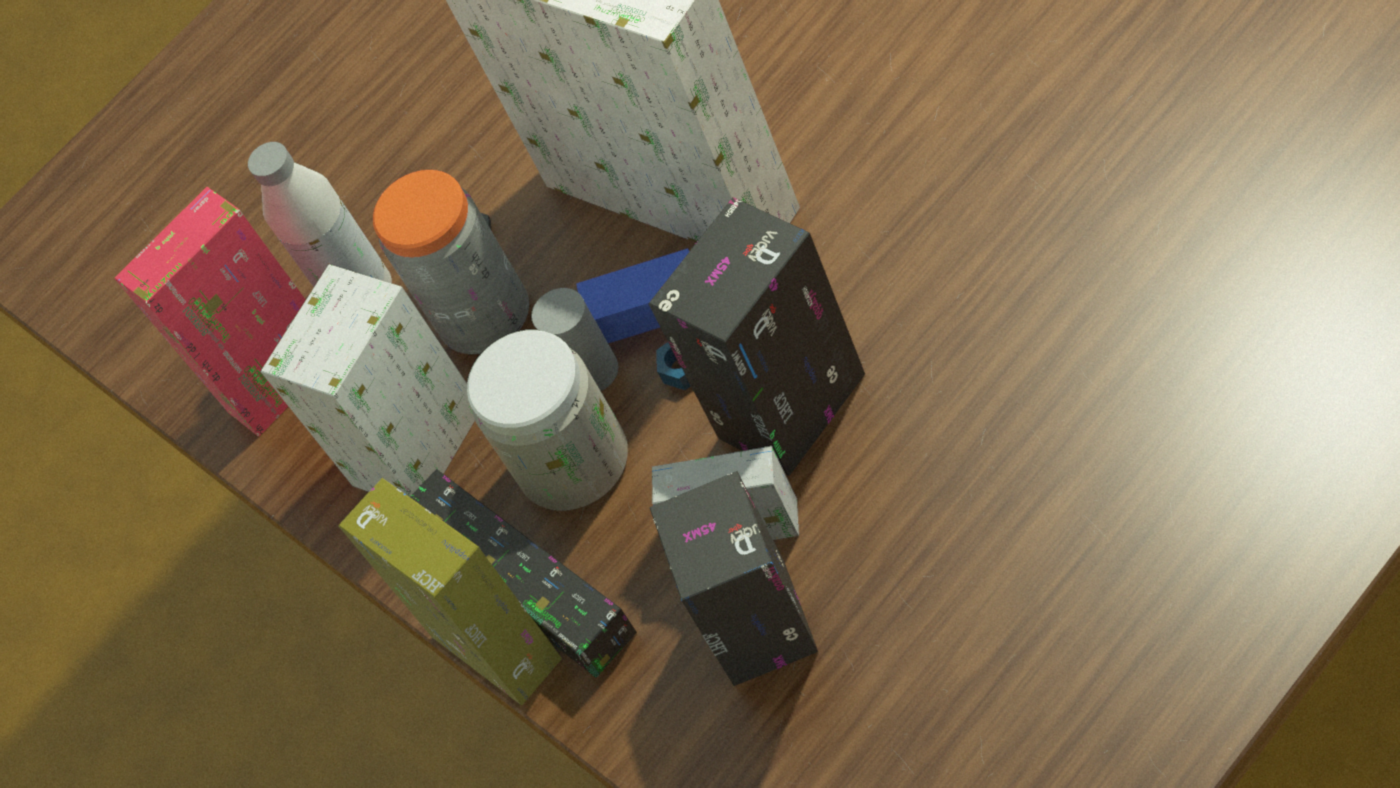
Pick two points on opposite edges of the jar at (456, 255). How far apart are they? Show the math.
True size ≈ 7.1 cm
Edge pixels: (406, 286), (492, 235)
Apparent size = √((492 - 406)² + (286 - 235)²) = 100 px
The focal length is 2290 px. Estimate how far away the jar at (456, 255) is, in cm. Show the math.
Depth = focal length · true size / apparent size = 2290 · 7.1 / 100 = 162.6 cm
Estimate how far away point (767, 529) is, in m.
1.508
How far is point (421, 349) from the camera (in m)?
1.597
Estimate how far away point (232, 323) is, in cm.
164.9
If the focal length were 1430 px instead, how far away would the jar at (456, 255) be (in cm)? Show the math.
Depth = focal length · true size / apparent size = 1430 · 7.1 / 100 = 101.5 cm
